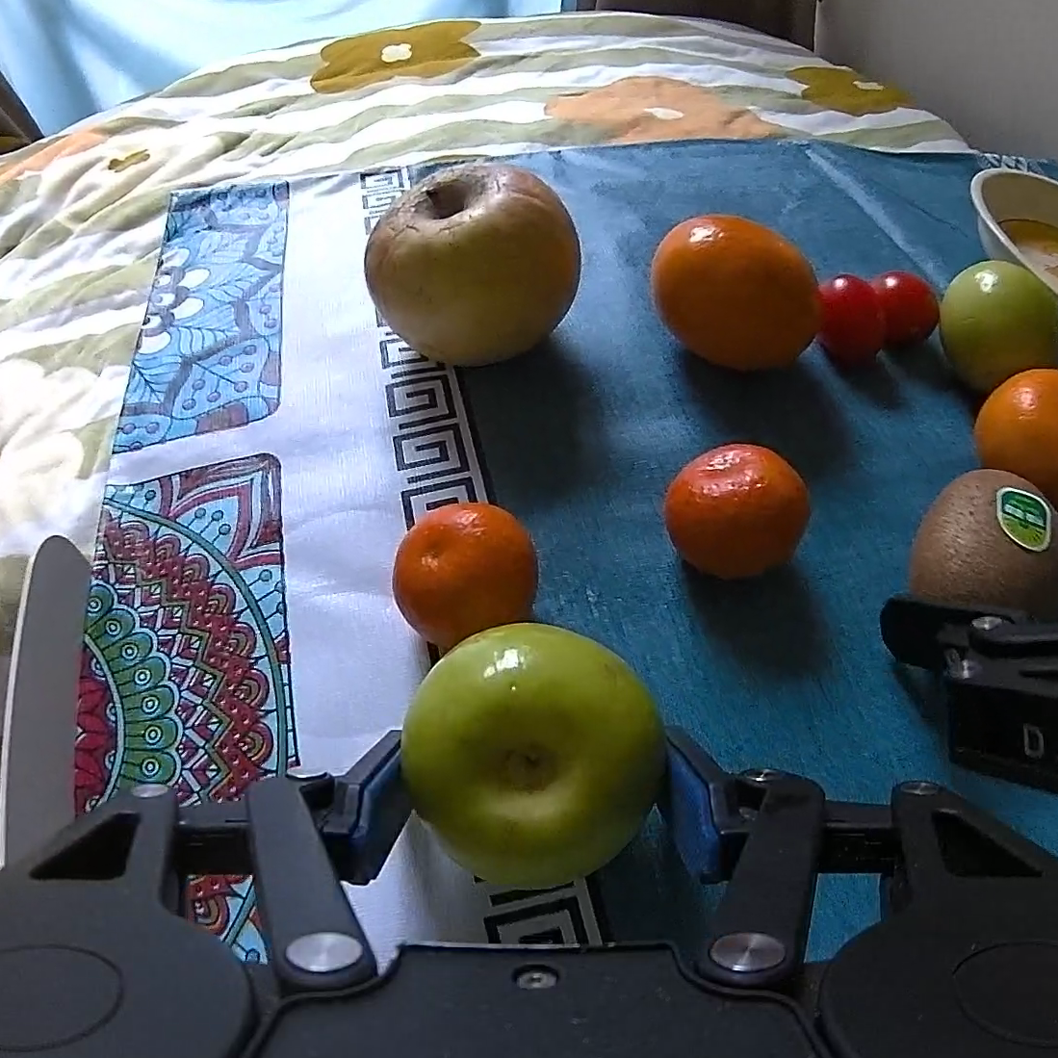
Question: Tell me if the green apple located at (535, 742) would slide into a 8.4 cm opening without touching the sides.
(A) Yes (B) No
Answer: (A)

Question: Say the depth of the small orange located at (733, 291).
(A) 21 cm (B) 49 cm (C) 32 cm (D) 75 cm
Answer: (A)

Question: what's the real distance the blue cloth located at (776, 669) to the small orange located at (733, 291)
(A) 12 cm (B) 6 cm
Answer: (A)

